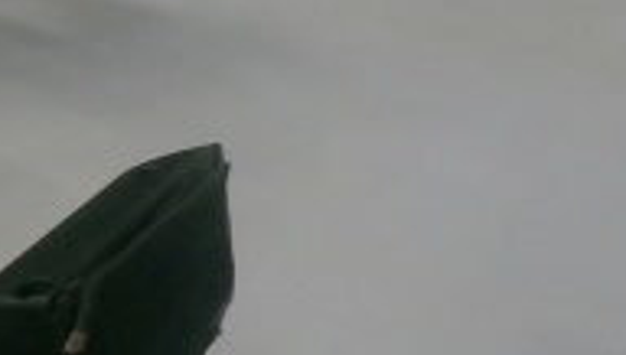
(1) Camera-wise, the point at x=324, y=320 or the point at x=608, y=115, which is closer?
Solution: the point at x=324, y=320
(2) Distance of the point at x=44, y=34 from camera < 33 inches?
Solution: yes
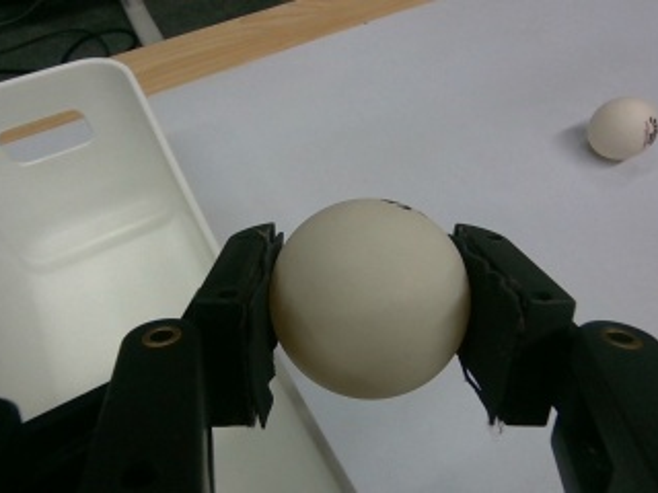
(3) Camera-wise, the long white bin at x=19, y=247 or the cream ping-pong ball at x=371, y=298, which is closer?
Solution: the cream ping-pong ball
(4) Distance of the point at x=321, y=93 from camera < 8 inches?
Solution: no
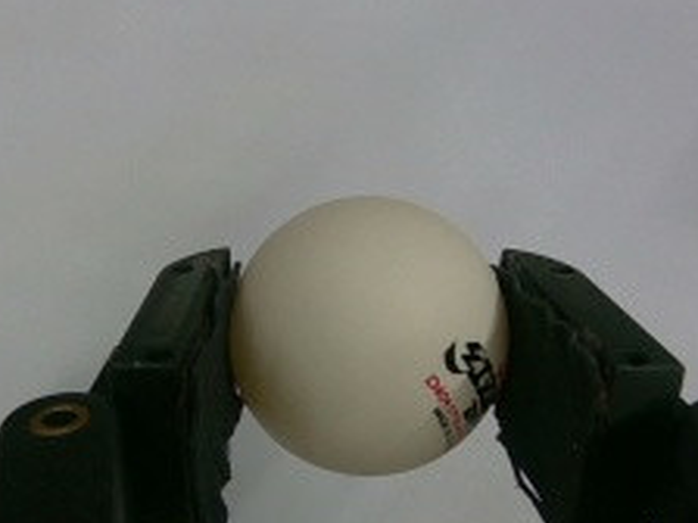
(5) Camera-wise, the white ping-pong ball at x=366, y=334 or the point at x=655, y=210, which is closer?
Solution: the white ping-pong ball at x=366, y=334
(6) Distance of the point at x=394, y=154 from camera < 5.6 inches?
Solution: no
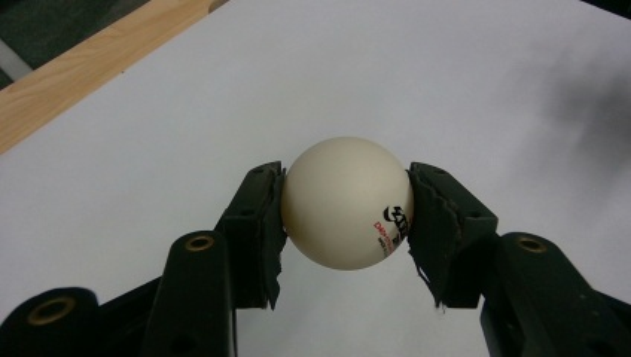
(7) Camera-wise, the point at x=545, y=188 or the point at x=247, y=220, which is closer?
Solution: the point at x=247, y=220
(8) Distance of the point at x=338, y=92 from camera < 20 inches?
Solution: yes
